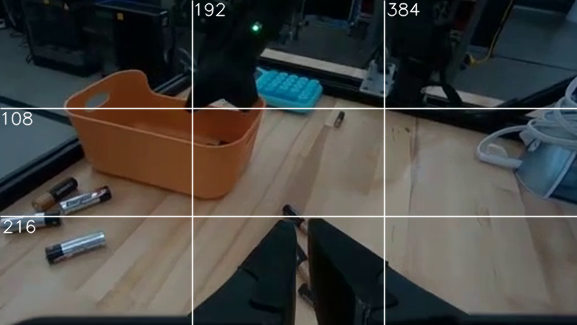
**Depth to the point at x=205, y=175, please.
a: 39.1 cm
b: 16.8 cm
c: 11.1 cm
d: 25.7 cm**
a: 39.1 cm

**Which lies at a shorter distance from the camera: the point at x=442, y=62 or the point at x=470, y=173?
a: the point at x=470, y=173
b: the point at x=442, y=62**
a: the point at x=470, y=173

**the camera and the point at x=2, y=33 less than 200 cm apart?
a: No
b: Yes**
a: No

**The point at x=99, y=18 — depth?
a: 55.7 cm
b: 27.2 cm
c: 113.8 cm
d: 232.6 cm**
d: 232.6 cm

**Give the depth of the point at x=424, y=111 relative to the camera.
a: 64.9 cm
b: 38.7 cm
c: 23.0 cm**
a: 64.9 cm

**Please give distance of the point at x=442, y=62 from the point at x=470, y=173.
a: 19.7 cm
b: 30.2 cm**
a: 19.7 cm

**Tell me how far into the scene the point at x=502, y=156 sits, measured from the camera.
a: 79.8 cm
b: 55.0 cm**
b: 55.0 cm

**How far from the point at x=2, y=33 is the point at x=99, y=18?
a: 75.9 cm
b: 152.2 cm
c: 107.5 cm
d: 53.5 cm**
b: 152.2 cm

